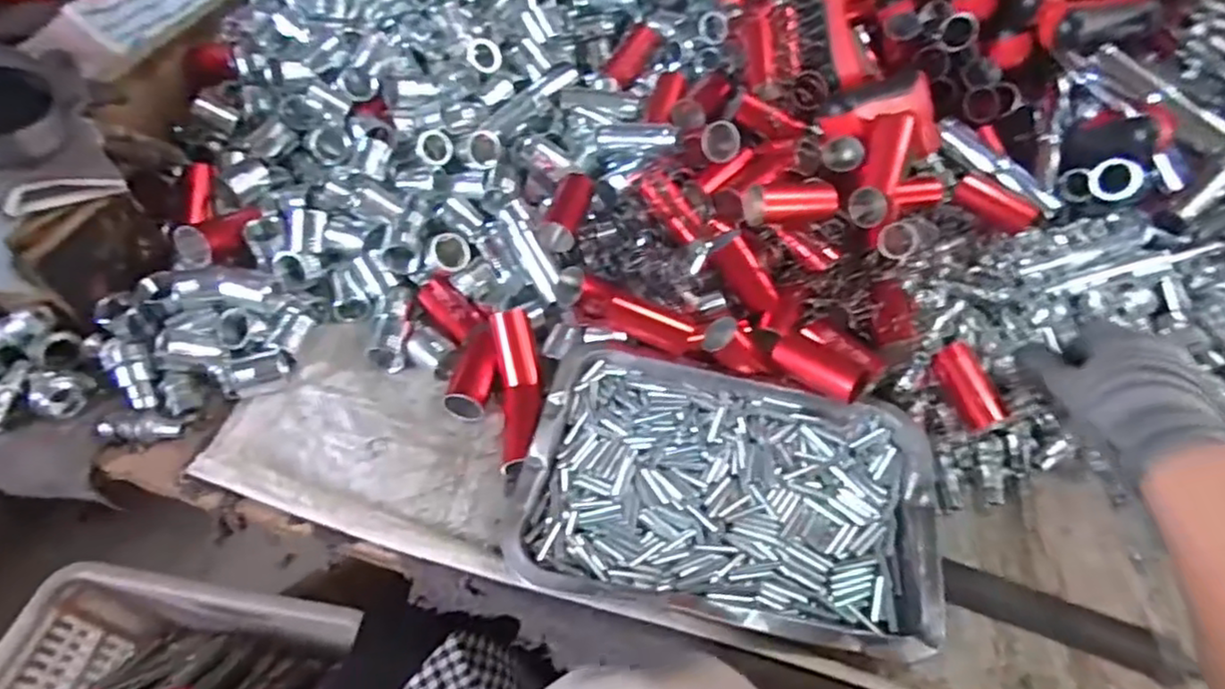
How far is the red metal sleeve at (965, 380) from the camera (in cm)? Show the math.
Opposite edges: (943, 346), (992, 427)
True size ~ 6.6 cm
Size in pixels = sqrt((992 - 943)**2 + (427 - 346)**2) = 95 px
Focal length ~ 670 px
Depth = focal length * true size / size in pixels = 670 * 6.6 / 95 = 46.5 cm
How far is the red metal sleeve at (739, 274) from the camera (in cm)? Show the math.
Opposite edges: (722, 246), (768, 310)
True size ~ 6.0 cm
Size in pixels = sqrt((768 - 722)**2 + (310 - 246)**2) = 79 px
Depth = focal length * true size / size in pixels = 670 * 6.0 / 79 = 50.9 cm
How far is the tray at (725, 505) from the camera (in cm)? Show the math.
Opposite edges: (515, 487), (943, 577)
True size ~ 28.6 cm
Size in pixels = sqrt((943 - 515)**2 + (577 - 487)**2) = 437 px
Depth = focal length * true size / size in pixels = 670 * 28.6 / 437 = 43.8 cm
